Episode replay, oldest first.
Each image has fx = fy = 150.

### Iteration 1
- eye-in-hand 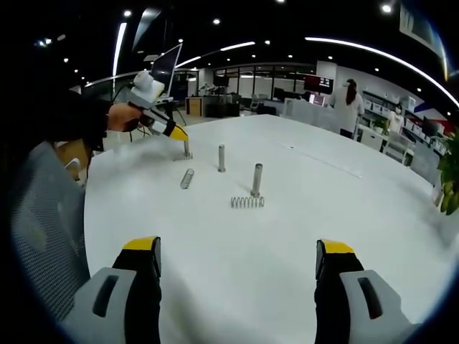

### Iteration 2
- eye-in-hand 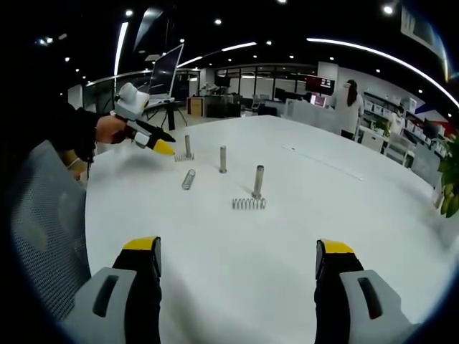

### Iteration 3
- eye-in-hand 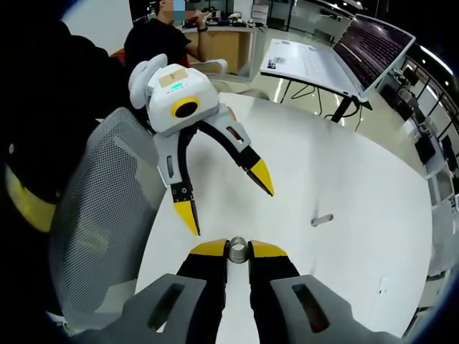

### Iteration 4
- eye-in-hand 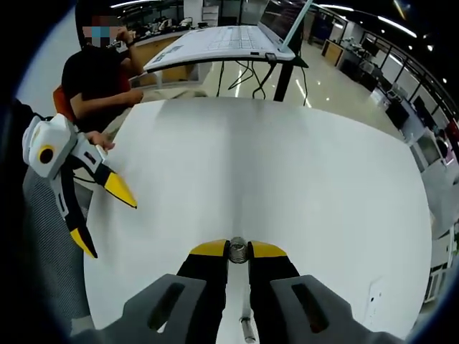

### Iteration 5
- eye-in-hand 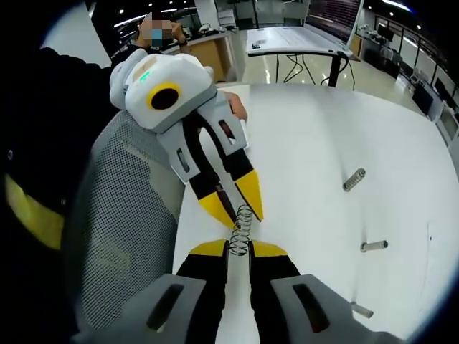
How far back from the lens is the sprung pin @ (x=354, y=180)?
17.9 cm.
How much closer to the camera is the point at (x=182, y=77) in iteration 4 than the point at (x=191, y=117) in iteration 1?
326.6 cm.
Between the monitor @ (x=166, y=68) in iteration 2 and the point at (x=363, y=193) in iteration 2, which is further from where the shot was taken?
The monitor @ (x=166, y=68) in iteration 2.
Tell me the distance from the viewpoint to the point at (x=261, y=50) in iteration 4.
18.2 cm.
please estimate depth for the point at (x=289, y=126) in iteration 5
29.4 cm.
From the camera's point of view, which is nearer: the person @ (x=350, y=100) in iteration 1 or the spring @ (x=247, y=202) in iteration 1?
The spring.
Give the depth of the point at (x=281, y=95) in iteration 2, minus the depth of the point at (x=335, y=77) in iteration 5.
412.2 cm.
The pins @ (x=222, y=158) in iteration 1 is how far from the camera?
31.5 cm.
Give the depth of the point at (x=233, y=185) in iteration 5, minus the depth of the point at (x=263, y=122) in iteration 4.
-5.0 cm.
